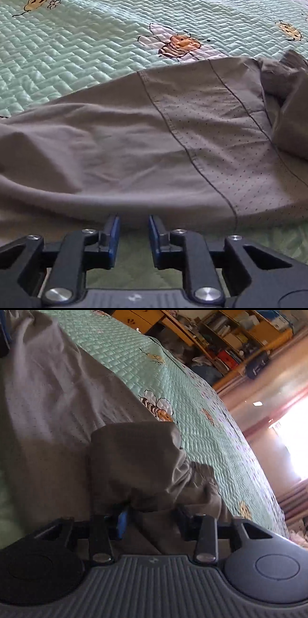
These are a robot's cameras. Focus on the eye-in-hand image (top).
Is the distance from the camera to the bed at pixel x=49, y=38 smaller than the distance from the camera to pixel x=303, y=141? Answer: no
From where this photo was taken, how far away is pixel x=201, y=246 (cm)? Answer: 8.9 centimeters
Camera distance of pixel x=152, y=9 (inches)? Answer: 18.1 inches
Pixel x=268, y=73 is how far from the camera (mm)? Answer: 260 millimeters
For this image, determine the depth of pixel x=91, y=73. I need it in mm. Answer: 303 millimeters
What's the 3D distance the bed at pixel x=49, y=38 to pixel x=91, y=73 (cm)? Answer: 14.0 centimeters
